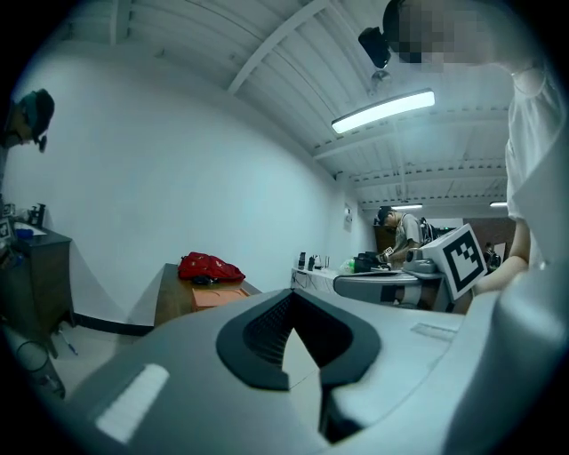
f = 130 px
how far the spot at pixel (328, 140) from the box at (219, 297)
(A) 100 centimetres
(B) 261 centimetres
(C) 62 centimetres
(D) 162 centimetres
(B) 261 centimetres

I want to know how far the spot at pixel (221, 122) is from the camera.
(A) 117 centimetres
(B) 58 centimetres
(A) 117 centimetres

In this picture, how far from the camera is the box at (219, 297)?
(A) 70 centimetres
(B) 50 centimetres
(B) 50 centimetres

What distance is the spot at pixel (370, 168) from the camera at?
(A) 138 centimetres
(B) 74 centimetres
(C) 256 centimetres
(D) 40 centimetres
(C) 256 centimetres

Tell me if the spot at pixel (328, 140) is farther away than the spot at pixel (260, 209).
(A) Yes
(B) No
(A) Yes

